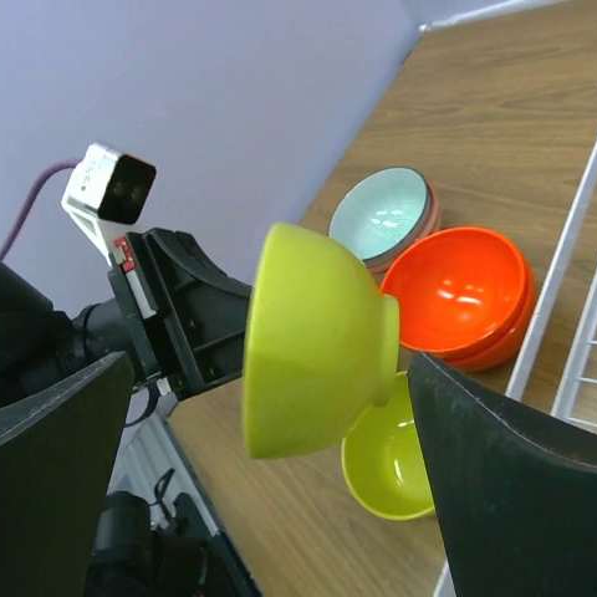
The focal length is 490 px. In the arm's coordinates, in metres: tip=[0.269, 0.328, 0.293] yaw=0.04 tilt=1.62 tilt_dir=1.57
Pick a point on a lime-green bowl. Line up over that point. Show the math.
Lime-green bowl: at (386, 475)
Spot straight below the gripper: (580, 558)
Offset right in the picture ~ -0.118 m
Offset up in the picture ~ 0.082 m
Picture right, in the arm's axes = (cos(yaw), sin(yaw)) = (cos(0.04), sin(0.04)) = (0.999, 0.040)
Picture up, in the arm's axes = (-sin(yaw), cos(yaw)) = (-0.040, 0.999)
Move = offset right * picture right + offset up * picture up = -0.118 * (0.999, 0.040) + 0.082 * (-0.040, 0.999) = (-0.121, 0.077) m
New position = tip + move = (0.269, 0.328) + (-0.121, 0.077) = (0.148, 0.405) m
Distance to move = sqrt((-0.121)**2 + 0.077**2) = 0.143 m
Lined up before moving (within 0.02 m)? 0.143 >= 0.02, so no
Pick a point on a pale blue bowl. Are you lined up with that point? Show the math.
Pale blue bowl: at (377, 218)
Spot straight below the gripper: (580, 558)
Offset right in the picture ~ -0.058 m
Offset up in the picture ~ 0.335 m
Picture right, in the arm's axes = (cos(yaw), sin(yaw)) = (cos(0.04), sin(0.04)) = (0.999, 0.040)
Picture up, in the arm's axes = (-sin(yaw), cos(yaw)) = (-0.040, 0.999)
Move = offset right * picture right + offset up * picture up = -0.058 * (0.999, 0.040) + 0.335 * (-0.040, 0.999) = (-0.071, 0.332) m
New position = tip + move = (0.269, 0.328) + (-0.071, 0.332) = (0.198, 0.660) m
Distance to move = sqrt((-0.071)**2 + 0.332**2) = 0.340 m
Lined up (within 0.02 m)? 0.340 >= 0.02, so no
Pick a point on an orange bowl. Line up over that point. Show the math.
Orange bowl: at (457, 282)
Spot straight below the gripper: (580, 558)
Offset right in the picture ~ -0.002 m
Offset up in the picture ~ 0.200 m
Picture right, in the arm's axes = (cos(yaw), sin(yaw)) = (cos(0.04), sin(0.04)) = (0.999, 0.040)
Picture up, in the arm's axes = (-sin(yaw), cos(yaw)) = (-0.040, 0.999)
Move = offset right * picture right + offset up * picture up = -0.002 * (0.999, 0.040) + 0.200 * (-0.040, 0.999) = (-0.010, 0.200) m
New position = tip + move = (0.269, 0.328) + (-0.010, 0.200) = (0.259, 0.528) m
Distance to move = sqrt((-0.010)**2 + 0.200**2) = 0.200 m
Lined up before moving (within 0.02 m)? 0.200 >= 0.02, so no
